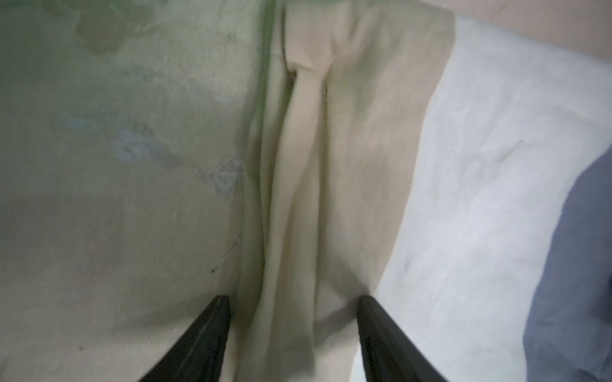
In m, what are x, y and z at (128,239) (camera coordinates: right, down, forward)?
(-0.069, 0.020, 0.086)

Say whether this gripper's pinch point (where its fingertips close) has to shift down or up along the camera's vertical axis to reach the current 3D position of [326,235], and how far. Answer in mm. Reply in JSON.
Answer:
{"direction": "up", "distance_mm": 31}

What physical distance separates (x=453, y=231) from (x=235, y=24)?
12.1cm

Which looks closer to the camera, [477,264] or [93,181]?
[93,181]

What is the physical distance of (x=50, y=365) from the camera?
8.9cm

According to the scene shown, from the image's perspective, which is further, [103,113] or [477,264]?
[477,264]

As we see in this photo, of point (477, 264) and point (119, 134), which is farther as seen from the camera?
point (477, 264)

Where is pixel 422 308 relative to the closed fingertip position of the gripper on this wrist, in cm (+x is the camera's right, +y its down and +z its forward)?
(5.9, 0.4, 0.6)

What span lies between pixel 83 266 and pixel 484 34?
184 millimetres

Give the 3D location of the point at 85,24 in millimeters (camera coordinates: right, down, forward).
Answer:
(-72, -51, 72)

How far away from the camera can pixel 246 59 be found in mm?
82

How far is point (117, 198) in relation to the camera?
83 mm

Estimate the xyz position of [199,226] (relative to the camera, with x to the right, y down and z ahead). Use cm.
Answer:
(-4.2, 1.6, 9.1)

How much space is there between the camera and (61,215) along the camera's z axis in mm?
81

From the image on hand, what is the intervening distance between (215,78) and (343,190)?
0.211 feet

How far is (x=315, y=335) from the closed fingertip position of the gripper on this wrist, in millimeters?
12

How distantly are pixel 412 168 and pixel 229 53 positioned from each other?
0.276 feet

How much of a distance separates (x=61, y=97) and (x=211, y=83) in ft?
0.17

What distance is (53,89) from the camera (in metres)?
0.07

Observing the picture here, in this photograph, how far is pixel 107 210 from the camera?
0.08 meters

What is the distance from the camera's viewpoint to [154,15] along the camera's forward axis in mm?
75

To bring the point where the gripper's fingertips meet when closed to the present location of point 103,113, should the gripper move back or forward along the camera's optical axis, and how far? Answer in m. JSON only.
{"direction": "back", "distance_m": 0.018}

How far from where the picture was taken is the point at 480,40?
8.7 cm

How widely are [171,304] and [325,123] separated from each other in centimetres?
9.9

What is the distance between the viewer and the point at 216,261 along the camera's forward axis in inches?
3.72
